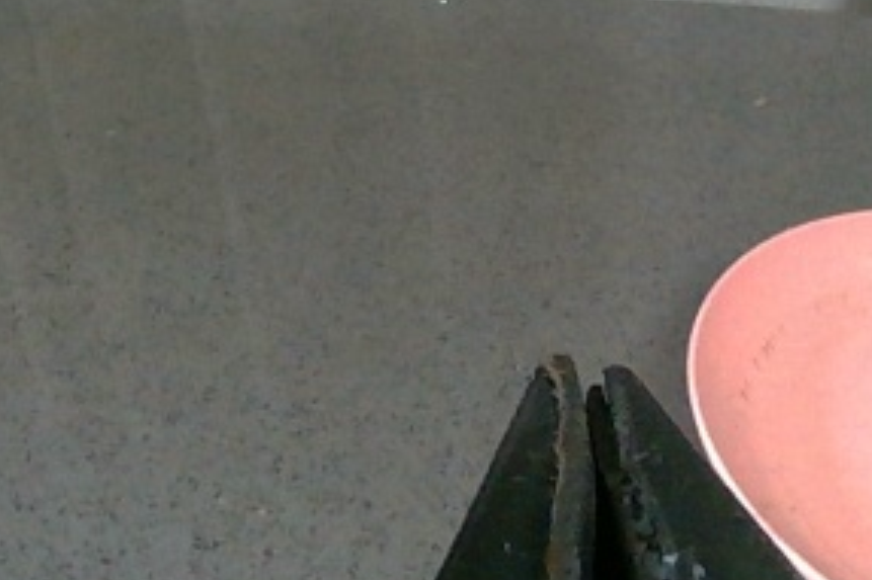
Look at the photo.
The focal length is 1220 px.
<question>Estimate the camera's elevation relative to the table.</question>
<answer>30.3 cm</answer>
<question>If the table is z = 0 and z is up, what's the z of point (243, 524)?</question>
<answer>0.0 cm</answer>
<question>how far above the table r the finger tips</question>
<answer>23.3 cm</answer>
